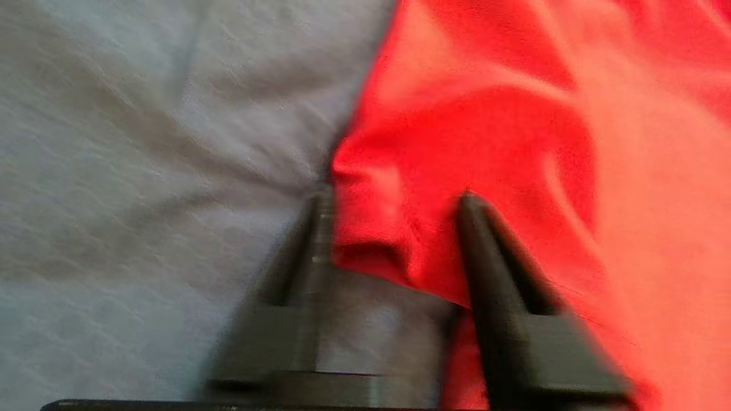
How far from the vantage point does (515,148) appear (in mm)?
125

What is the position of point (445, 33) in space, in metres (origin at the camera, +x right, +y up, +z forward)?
(0.028, 0.063, 0.131)

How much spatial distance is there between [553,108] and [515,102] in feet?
0.051

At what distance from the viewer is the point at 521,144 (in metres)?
0.126

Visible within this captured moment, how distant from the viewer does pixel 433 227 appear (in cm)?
11.1

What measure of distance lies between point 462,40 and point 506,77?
0.022 metres

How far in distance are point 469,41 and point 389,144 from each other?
0.055m

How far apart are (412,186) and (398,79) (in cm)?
3.5

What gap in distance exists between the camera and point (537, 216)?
126 millimetres

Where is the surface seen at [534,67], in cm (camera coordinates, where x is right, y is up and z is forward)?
(6.3, 5.3, 13.7)

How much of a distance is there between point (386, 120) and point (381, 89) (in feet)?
0.040

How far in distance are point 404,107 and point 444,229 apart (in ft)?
0.130

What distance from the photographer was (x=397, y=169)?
0.114 m

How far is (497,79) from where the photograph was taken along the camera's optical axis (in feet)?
0.411

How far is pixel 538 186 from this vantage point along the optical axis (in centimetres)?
12.6

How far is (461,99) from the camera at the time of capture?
0.119 metres

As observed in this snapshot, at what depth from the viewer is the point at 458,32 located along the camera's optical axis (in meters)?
0.133

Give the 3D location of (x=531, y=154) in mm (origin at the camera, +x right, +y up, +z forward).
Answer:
(57, 19, 126)
